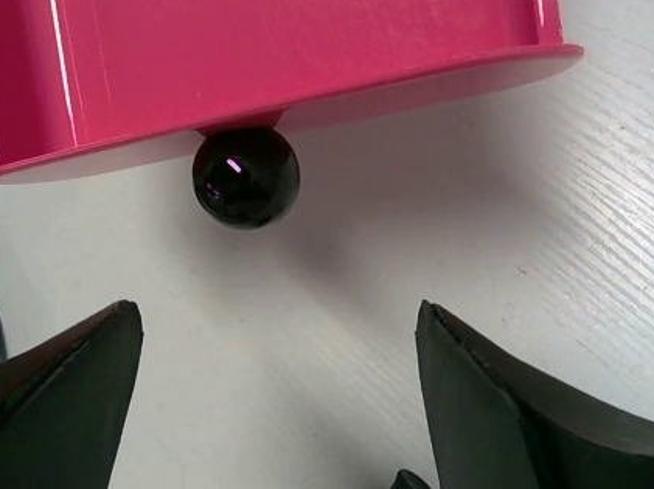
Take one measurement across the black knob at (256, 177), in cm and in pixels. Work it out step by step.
Actual span ≈ 2.8 cm
Edges: (195, 185), (298, 172)
Span in the image = √((298 − 195)² + (185 − 172)²) = 104 px
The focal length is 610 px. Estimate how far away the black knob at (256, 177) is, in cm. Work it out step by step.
Distance = focal length × actual span ÷ span in the image = 610 × 2.8 ÷ 104 = 16.4 cm
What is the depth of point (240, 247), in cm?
30.3
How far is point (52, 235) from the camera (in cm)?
35.8
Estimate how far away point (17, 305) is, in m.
0.363
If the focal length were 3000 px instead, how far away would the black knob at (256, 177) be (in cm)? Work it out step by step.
Distance = focal length × actual span ÷ span in the image = 3000 × 2.8 ÷ 104 = 80.8 cm
